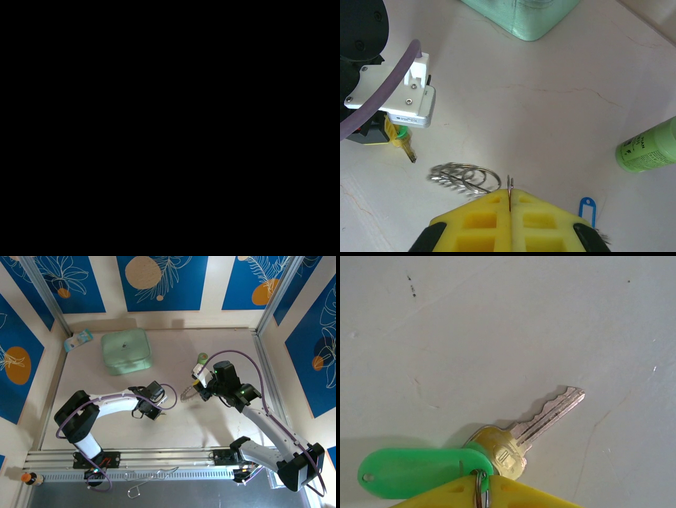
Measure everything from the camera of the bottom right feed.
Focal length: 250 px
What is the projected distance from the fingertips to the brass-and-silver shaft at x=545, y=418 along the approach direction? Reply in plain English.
Counting only the direction the gripper points, the brass-and-silver shaft at x=545, y=418 is ahead of the jaw tips by 14mm.

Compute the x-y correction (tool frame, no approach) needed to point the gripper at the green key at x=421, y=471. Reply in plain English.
To face the green key at x=421, y=471 head-on, the hand should translate 22mm to the left and 8mm up.

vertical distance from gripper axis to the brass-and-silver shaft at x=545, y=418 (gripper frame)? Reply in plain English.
In the wrist camera image, the vertical offset of the brass-and-silver shaft at x=545, y=418 from the gripper's pointing line is 23mm up.

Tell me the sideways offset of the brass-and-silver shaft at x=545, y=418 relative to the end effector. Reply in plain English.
The left/right gap between the gripper fingers and the brass-and-silver shaft at x=545, y=418 measures 24mm to the right.

